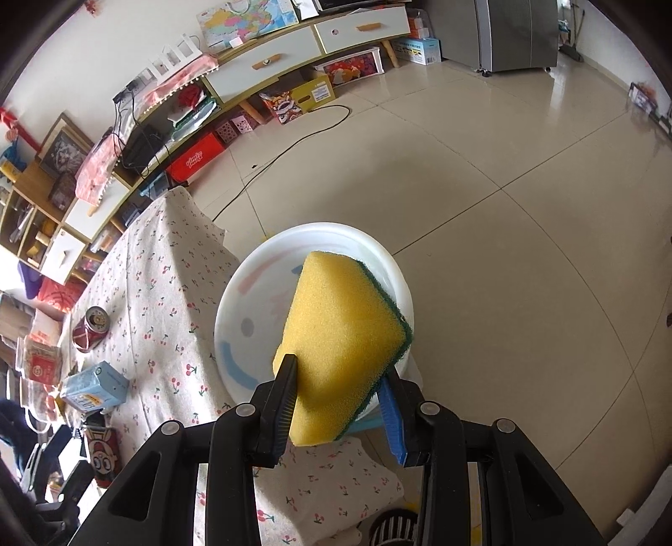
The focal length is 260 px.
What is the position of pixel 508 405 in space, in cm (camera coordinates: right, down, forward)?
(32.1, 20.5, 37.8)

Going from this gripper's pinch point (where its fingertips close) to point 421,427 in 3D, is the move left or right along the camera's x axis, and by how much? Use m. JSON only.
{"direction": "right", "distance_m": 0.026}

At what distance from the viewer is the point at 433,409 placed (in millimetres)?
76

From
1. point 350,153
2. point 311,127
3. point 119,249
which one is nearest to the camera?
point 119,249

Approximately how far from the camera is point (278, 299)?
0.308 m

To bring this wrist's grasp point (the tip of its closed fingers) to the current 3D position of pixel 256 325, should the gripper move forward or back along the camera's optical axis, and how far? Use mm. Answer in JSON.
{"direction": "forward", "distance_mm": 155}

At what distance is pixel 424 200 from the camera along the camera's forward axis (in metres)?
0.582

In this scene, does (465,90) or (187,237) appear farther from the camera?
(465,90)

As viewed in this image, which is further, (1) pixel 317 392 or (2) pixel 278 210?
(2) pixel 278 210

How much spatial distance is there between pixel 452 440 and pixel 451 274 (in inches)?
19.32

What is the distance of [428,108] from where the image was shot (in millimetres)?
723

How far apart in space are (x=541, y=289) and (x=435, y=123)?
62.5 centimetres

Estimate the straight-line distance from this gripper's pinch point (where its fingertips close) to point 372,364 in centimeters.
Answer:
4.5

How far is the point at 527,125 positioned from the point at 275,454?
1.093 meters

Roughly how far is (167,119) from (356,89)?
2.857 ft

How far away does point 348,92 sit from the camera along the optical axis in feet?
2.943

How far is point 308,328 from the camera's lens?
10.7 cm

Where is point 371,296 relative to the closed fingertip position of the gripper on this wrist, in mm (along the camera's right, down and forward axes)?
(11, -36, -37)

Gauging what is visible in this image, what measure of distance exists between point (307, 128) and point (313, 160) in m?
0.230

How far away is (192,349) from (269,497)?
6.15 inches

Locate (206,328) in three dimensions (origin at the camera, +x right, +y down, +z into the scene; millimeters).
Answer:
(-138, 34, 246)

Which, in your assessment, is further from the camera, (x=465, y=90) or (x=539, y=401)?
(x=465, y=90)

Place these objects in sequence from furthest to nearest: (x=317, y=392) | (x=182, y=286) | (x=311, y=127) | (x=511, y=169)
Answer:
(x=311, y=127)
(x=511, y=169)
(x=182, y=286)
(x=317, y=392)

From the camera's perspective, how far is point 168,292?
0.267 metres

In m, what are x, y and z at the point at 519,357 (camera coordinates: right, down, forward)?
(0.351, 0.120, 0.401)

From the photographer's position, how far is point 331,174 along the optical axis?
70.0cm

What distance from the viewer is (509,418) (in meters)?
0.369
